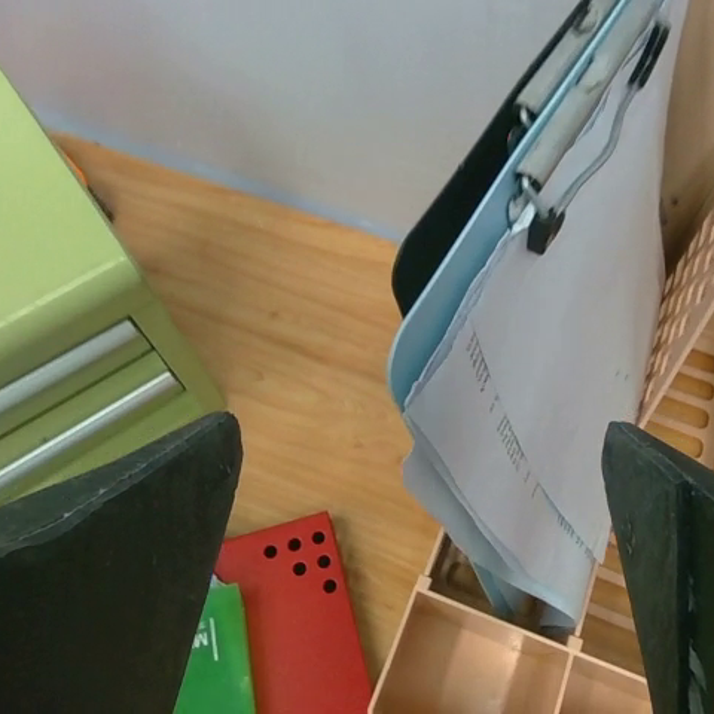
If you faced the camera, which of your ears, right or left, would be farther from the green folder?
left
Is the red notebook in the direction the gripper goes when it moves left in the camera image?
yes
If you stood in front of the camera looking at it, would the green folder be on your right?
yes
